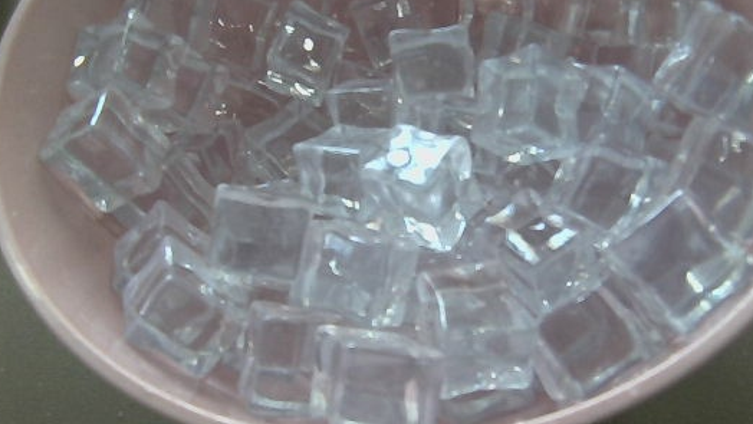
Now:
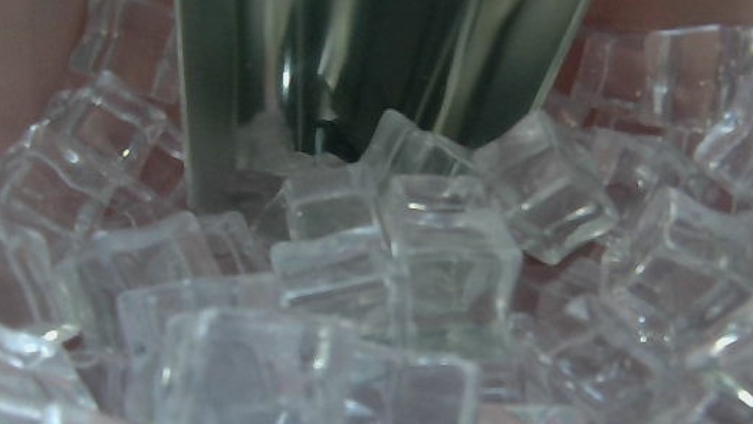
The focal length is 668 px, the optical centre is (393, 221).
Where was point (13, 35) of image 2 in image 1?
out of view
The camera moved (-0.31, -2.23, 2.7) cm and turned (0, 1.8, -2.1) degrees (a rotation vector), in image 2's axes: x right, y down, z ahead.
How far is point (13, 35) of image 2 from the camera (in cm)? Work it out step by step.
Match in image 1: out of view, so can't triangulate
Depth by eye ≈ 16.4 cm
